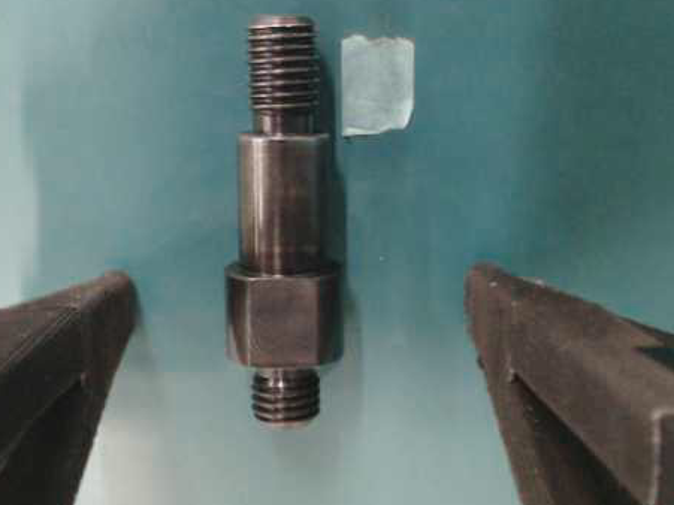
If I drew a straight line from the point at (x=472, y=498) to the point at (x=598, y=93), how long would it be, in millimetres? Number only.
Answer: 72
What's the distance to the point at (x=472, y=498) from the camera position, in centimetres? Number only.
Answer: 17.0
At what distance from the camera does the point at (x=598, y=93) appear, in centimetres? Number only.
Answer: 15.3
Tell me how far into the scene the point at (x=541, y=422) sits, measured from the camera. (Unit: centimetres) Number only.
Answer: 13.2
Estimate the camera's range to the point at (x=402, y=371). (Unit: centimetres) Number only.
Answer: 16.3
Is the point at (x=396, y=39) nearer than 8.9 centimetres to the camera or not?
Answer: No
